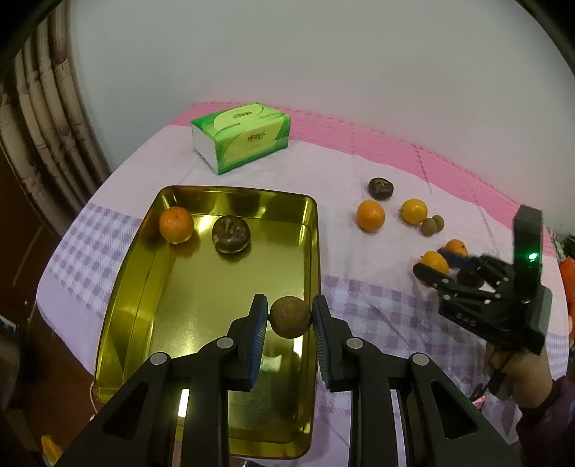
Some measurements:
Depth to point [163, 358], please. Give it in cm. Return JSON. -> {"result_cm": 6.2}
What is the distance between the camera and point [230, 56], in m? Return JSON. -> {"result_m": 0.370}
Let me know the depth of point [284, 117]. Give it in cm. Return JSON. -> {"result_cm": 30.9}
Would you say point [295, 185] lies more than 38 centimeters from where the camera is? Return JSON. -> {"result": false}
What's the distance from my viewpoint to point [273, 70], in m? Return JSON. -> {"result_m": 0.391}
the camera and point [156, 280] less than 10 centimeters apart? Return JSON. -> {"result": false}
